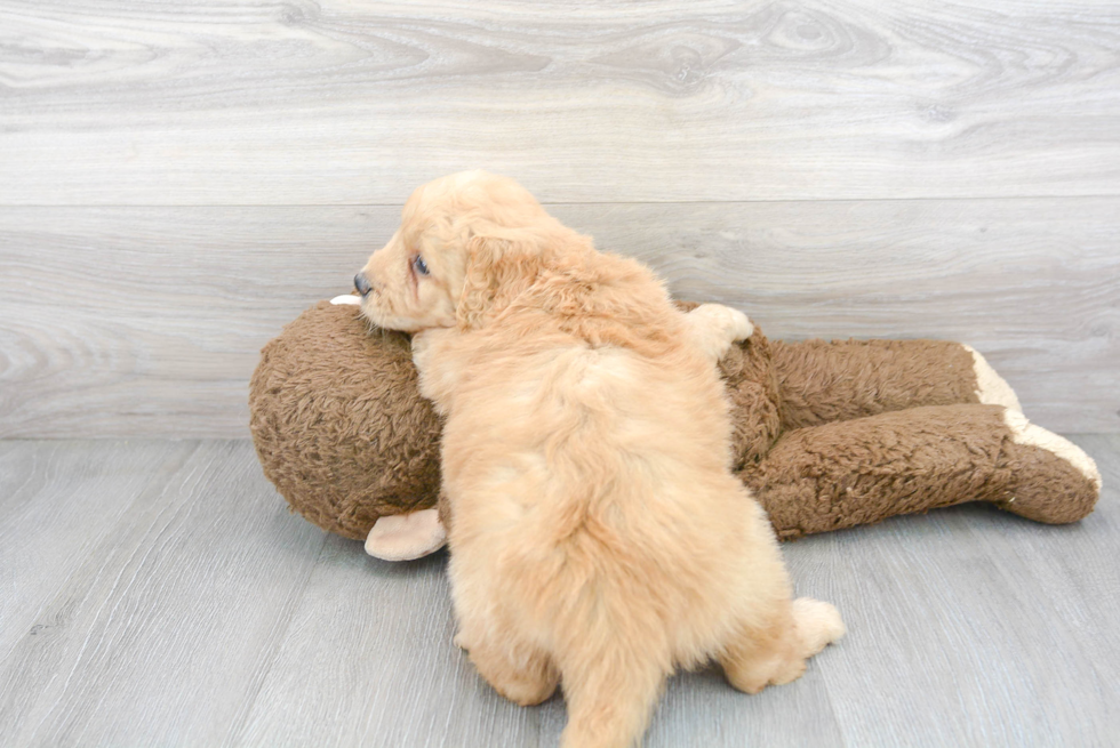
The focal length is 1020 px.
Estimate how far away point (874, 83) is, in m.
0.688
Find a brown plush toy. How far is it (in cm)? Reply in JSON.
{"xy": [781, 433], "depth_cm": 70.8}
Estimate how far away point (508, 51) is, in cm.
68.4
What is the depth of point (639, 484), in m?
0.508
